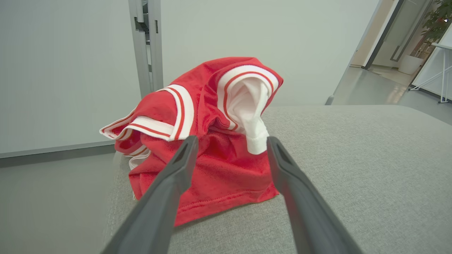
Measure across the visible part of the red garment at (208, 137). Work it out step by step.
True span ≈ 17.4 cm
Edges: (176, 79), (245, 203)
Span in pixels = √((245 - 176)² + (203 - 79)²) = 142 px
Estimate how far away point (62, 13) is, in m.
0.418
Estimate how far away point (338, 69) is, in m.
0.913
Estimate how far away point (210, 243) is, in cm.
17.5
